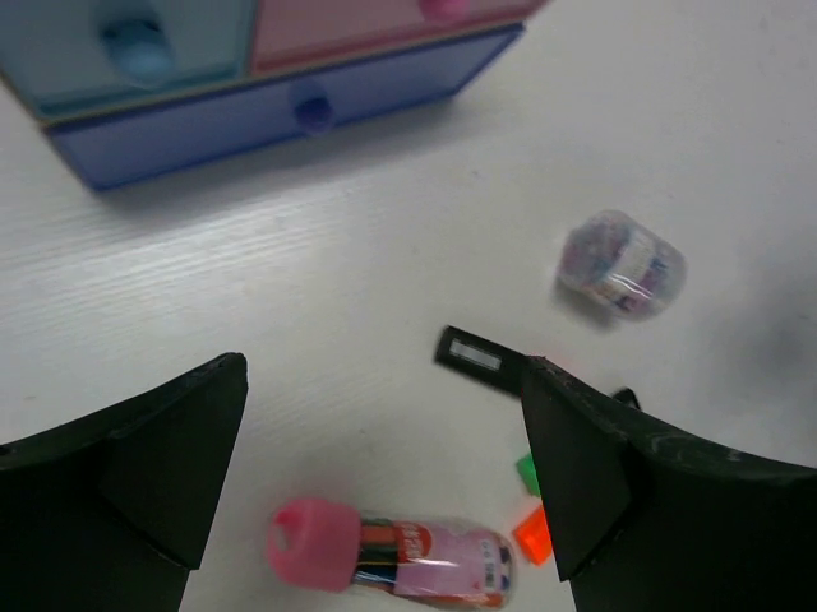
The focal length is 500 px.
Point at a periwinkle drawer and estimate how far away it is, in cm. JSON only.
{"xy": [132, 145], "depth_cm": 21.2}
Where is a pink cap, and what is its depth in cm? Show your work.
Position in the image: (313, 542)
Edges: (268, 536), (357, 550)
Size in pixels = √((357 − 268)² + (550 − 536)²) = 90 px
Real size ≈ 4.5 cm
Distance = focal length × real size / size in pixels = 500 × 4.5 / 90 = 25.0 cm
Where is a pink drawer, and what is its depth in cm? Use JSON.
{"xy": [299, 32], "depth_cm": 18.1}
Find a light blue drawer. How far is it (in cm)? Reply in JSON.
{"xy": [74, 56], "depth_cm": 14.8}
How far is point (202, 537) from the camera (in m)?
0.119
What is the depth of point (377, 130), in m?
0.308
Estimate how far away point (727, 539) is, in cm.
5.5
